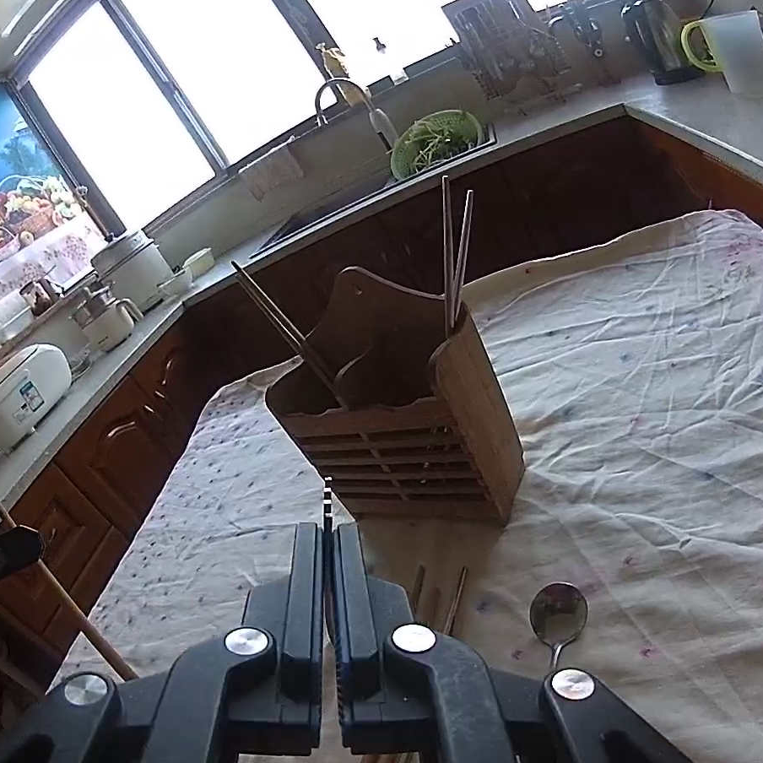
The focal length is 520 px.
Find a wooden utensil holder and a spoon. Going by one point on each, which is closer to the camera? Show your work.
Wooden utensil holder: at (423, 439), depth ≈ 32.5 cm
Spoon: at (559, 611), depth ≈ 24.9 cm
Compare the depths: 24.9 < 32.5
Closer: spoon
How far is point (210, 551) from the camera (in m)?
0.51
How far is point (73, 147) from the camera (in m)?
2.17
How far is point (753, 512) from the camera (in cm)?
22.2
